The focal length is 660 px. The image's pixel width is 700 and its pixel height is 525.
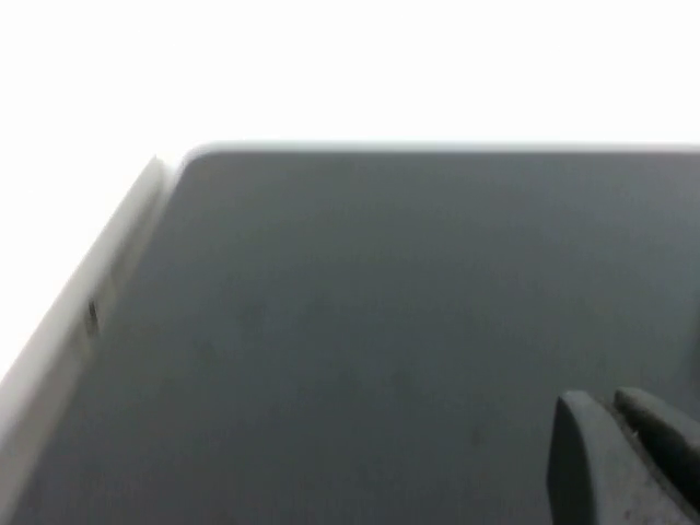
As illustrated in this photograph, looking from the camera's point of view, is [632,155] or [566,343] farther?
[632,155]

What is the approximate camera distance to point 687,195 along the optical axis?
1.586 ft

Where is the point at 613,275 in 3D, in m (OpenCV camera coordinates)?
(0.164, 0.002, 0.409)

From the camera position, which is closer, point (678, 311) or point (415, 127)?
point (678, 311)

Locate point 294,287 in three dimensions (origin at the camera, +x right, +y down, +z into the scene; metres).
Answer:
(-0.032, 0.010, 0.410)

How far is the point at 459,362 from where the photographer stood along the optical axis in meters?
0.36

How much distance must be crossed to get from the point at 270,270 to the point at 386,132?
0.23m

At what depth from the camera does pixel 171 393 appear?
34.3cm

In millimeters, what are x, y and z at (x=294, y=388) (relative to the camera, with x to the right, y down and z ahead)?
(-27, 61, 344)

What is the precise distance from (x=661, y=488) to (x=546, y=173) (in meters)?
0.46

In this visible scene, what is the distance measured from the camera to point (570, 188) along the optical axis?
1.621 ft

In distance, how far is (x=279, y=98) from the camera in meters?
0.59

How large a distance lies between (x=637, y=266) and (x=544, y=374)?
11.8 cm

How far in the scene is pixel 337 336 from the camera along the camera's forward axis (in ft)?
1.23

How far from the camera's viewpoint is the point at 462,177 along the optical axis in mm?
512

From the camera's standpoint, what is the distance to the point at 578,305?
1.270 ft

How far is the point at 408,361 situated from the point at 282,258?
121mm

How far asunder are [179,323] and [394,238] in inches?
6.04

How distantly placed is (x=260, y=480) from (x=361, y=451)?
4.9cm

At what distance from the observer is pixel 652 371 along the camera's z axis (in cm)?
34.2
